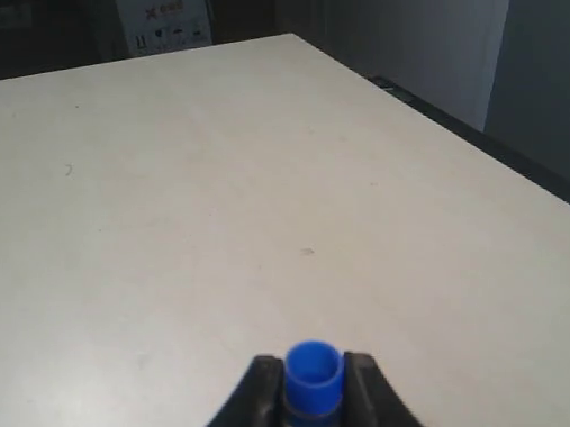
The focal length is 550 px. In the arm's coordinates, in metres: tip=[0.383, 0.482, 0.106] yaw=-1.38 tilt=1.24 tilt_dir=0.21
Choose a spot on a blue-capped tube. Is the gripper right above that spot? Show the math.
Blue-capped tube: at (314, 387)
Spot straight below the gripper: (313, 393)
Offset right in the image: about 0.001 m
Offset up in the image: about -0.007 m
Image right, in the arm's axes = (cos(yaw), sin(yaw)) = (cos(-1.38), sin(-1.38)) = (0.190, -0.982)
Image up, in the arm's axes = (-sin(yaw), cos(yaw)) = (0.982, 0.190)
Move = offset right * image right + offset up * image up = 0.001 * (0.190, -0.982) + (-0.007) * (0.982, 0.190) = (-0.007, -0.002) m
Target = tip + move = (0.383, 0.482) + (-0.007, -0.002) = (0.376, 0.480) m
Length of the move = sqrt((-0.007)^2 + (-0.002)^2) = 0.007 m
Lined up (within 0.02 m)? 0.007 < 0.02, so yes
